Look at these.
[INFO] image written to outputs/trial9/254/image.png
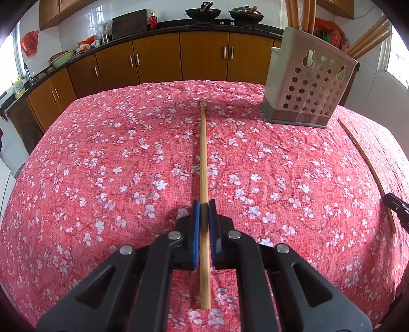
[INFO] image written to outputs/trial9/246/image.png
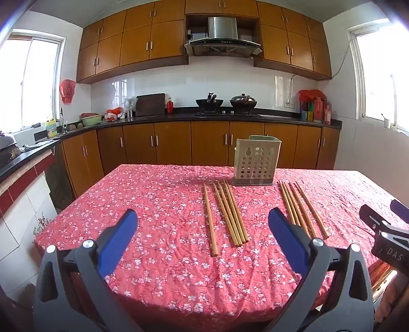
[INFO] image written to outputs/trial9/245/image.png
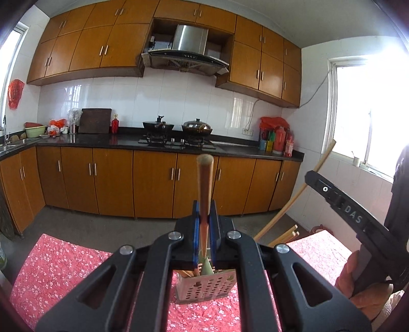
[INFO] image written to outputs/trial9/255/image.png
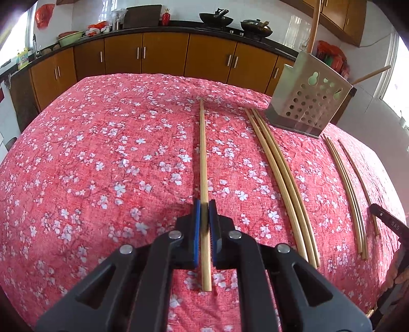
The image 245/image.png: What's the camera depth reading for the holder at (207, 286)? 24.7 centimetres
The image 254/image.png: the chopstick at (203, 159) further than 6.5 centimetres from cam yes
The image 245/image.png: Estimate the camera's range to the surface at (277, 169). 167.0 centimetres
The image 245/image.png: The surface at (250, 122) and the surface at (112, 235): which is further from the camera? the surface at (250, 122)
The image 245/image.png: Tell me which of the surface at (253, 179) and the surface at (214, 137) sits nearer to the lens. the surface at (253, 179)
